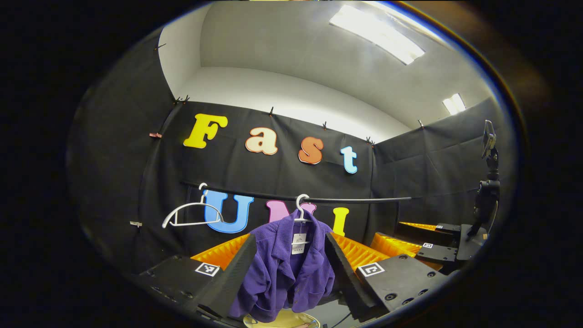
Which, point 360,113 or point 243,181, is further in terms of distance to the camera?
point 360,113

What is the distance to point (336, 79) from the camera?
1.851 m

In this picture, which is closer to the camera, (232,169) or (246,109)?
(232,169)

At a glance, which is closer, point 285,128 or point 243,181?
point 243,181

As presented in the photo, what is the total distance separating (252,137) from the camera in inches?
41.63

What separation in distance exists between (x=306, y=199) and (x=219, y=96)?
1.851 metres

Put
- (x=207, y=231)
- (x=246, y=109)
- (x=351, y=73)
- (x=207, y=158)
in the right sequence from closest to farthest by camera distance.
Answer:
(x=207, y=231), (x=207, y=158), (x=246, y=109), (x=351, y=73)

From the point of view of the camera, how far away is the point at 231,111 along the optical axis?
1.083m

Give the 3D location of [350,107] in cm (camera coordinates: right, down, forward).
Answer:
(95.2, -106.5, 202.8)

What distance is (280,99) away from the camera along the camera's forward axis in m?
1.731

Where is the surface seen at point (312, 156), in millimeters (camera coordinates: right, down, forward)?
(172, -84, 1150)

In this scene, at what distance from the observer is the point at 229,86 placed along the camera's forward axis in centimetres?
163.2

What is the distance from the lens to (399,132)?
87.90 inches

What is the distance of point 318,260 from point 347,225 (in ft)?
2.515

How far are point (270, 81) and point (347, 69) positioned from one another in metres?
1.191

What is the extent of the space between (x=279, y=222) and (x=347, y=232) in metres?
0.888

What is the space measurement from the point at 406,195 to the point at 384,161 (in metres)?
0.502

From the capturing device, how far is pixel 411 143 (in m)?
0.862

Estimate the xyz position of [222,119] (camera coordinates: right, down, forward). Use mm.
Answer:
(-551, -431, 1029)

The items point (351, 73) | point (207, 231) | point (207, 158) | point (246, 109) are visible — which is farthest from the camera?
point (351, 73)

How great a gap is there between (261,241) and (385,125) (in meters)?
2.719

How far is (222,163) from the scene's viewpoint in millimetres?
925

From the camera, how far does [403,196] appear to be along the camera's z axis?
0.794 metres
